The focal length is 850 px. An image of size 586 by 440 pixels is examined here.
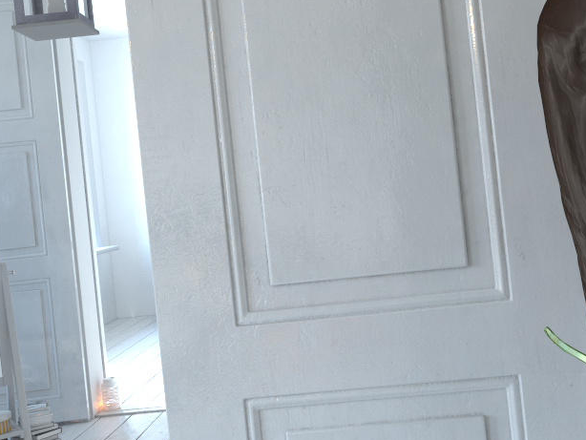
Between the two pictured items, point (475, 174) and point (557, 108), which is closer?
point (557, 108)

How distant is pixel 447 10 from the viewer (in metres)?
1.27

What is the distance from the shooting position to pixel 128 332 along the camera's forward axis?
7586 mm

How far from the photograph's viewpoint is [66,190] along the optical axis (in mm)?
4477

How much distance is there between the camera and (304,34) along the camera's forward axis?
128 cm

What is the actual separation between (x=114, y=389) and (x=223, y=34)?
367 cm

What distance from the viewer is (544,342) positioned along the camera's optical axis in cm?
127

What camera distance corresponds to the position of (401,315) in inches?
50.7

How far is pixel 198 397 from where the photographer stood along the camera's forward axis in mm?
1326

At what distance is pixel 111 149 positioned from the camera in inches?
339

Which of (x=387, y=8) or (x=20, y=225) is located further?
(x=20, y=225)

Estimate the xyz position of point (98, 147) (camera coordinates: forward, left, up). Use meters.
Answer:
(8.58, 1.95, 0.73)

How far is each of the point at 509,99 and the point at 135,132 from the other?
7590 millimetres

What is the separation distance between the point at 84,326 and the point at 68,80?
1.33m

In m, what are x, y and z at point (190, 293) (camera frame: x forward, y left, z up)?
(1.32, 0.16, -0.11)

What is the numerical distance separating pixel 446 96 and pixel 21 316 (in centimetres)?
366

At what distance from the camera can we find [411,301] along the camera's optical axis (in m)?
1.29

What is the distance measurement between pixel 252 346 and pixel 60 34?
6.53 feet

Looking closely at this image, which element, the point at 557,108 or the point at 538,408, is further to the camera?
the point at 538,408

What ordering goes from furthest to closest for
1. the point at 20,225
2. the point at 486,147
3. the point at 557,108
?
the point at 20,225
the point at 486,147
the point at 557,108

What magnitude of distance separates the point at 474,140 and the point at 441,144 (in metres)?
0.05

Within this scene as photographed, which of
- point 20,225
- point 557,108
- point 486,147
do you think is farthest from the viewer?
point 20,225

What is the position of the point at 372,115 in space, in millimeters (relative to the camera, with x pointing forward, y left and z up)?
(1279, -122, 159)
